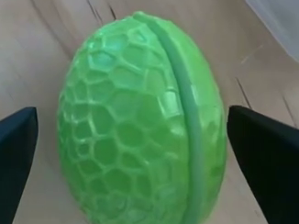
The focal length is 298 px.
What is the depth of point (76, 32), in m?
0.114
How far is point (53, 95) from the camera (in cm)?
11.5
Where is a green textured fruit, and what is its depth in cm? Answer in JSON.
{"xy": [144, 122], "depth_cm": 7.2}
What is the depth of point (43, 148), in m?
0.116
